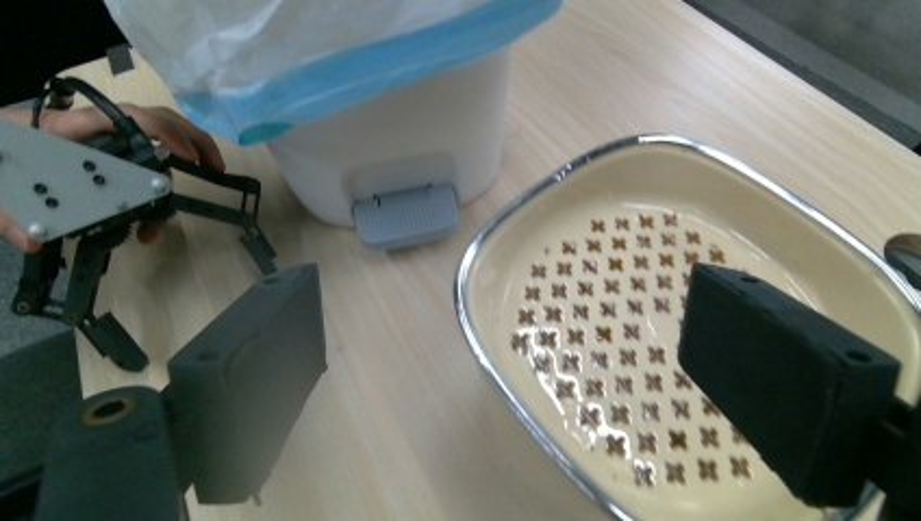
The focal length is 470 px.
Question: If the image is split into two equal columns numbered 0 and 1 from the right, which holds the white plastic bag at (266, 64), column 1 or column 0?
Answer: Column 1.

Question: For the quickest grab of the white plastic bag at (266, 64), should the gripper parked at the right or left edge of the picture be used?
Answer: Left.

